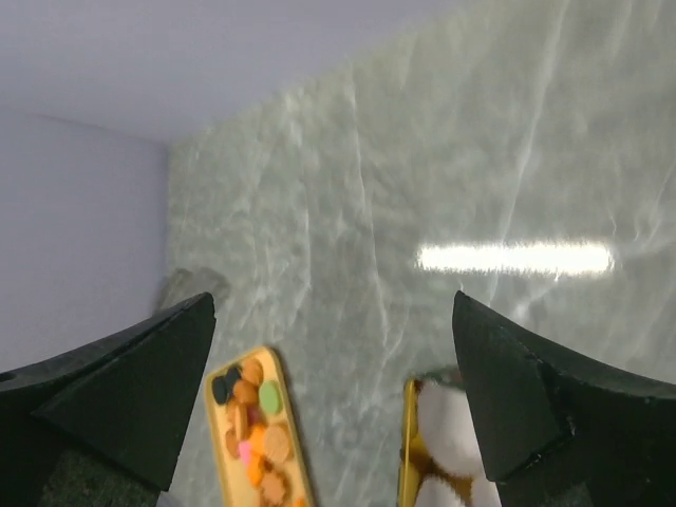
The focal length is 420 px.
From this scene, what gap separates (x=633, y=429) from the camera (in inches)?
2.13

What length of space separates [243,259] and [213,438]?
29.4 cm

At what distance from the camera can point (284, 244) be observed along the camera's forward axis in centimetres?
55.3

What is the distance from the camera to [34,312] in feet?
2.351

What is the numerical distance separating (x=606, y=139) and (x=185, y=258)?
69.3 centimetres

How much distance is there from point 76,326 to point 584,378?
34.71 inches

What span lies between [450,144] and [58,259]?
72.4 centimetres

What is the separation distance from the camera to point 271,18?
1.354 ft

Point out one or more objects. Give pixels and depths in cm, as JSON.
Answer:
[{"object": "cookies", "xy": [259, 433], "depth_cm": 54.9}]

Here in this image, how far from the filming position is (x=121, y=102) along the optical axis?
0.653 m

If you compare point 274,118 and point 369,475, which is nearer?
point 369,475

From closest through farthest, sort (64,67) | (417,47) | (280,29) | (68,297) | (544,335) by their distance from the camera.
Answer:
(544,335)
(417,47)
(280,29)
(64,67)
(68,297)

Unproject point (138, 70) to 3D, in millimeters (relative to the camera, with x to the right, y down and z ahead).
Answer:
(-269, -235, 533)

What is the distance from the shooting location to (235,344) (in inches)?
25.11

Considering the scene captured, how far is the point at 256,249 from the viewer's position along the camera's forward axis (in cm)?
60.1

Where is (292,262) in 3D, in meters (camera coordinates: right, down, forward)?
(-0.070, 0.015, 0.540)

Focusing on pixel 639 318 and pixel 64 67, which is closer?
pixel 639 318

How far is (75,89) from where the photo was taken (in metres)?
0.601
